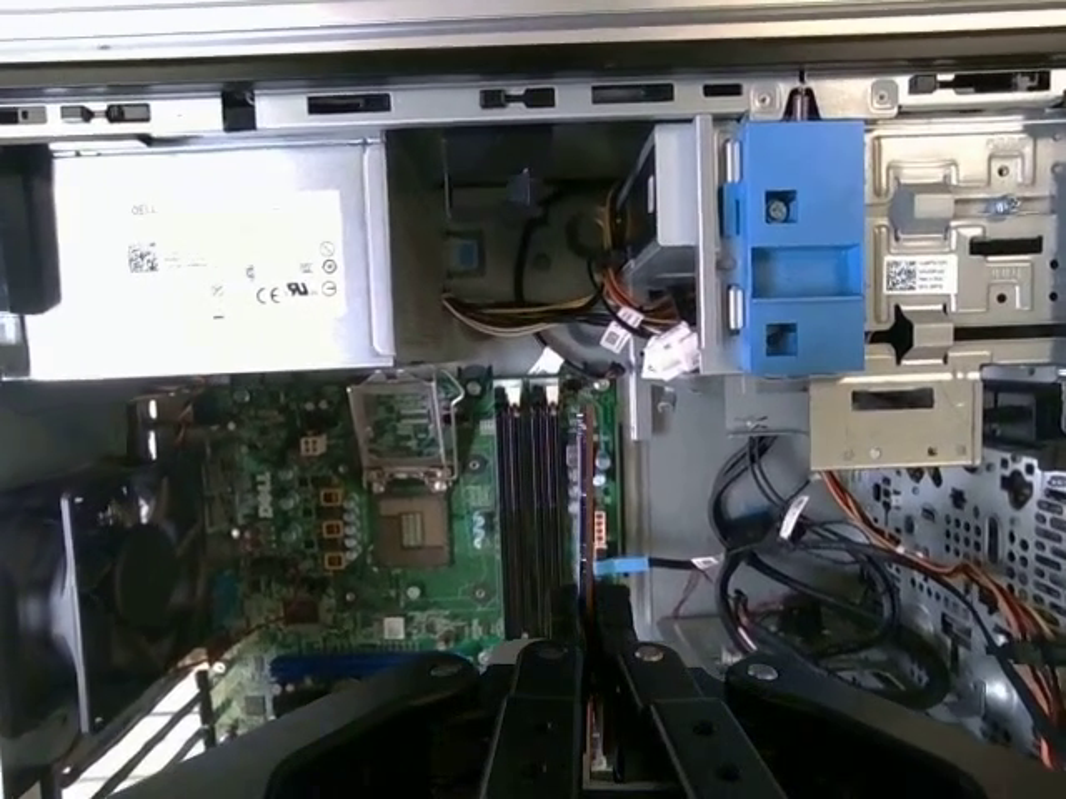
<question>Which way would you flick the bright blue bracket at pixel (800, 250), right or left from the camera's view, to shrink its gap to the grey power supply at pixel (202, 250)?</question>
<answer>left</answer>
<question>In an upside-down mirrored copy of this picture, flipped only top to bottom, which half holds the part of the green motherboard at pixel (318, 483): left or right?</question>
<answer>left</answer>
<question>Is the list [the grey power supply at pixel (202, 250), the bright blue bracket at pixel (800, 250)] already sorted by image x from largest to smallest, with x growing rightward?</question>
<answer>no</answer>
